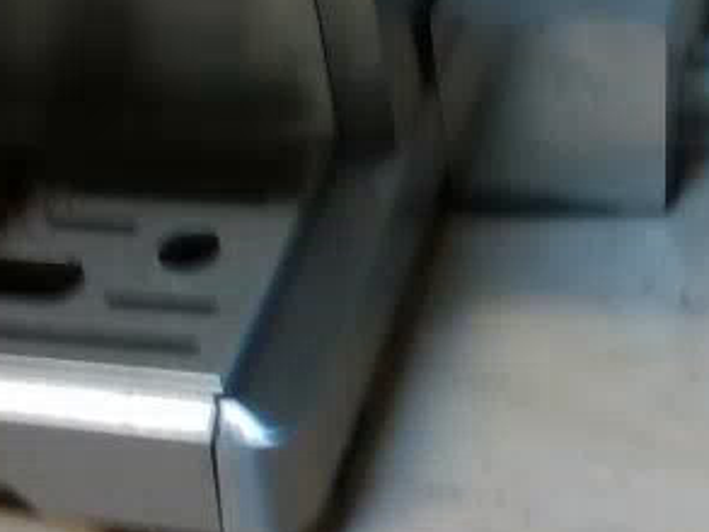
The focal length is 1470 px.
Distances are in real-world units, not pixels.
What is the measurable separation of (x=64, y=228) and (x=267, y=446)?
0.12 meters

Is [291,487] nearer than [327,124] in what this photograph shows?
Yes

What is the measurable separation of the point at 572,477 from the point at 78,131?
7.94 inches

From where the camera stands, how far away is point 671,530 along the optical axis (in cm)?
41.1

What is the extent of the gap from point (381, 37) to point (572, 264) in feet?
0.34

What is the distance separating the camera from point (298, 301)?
43.0 centimetres

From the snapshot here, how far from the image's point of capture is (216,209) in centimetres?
46.3

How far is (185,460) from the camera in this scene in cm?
39.9

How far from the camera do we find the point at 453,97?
0.50m

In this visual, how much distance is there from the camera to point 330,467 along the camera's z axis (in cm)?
41.5

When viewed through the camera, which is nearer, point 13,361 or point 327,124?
point 13,361

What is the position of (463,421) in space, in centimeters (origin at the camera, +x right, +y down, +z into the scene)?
(3.4, 4.8, 45.3)

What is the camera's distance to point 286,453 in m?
0.40

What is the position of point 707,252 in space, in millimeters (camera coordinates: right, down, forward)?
(119, -5, 495)

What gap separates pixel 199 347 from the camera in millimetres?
415

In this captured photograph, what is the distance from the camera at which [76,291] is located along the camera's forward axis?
1.456ft

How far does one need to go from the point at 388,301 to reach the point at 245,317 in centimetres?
5.8

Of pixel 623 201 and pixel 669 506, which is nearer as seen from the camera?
pixel 669 506

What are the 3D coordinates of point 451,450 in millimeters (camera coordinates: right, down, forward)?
(29, 56, 446)

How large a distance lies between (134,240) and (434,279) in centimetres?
10.5

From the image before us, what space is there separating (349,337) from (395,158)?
0.251ft
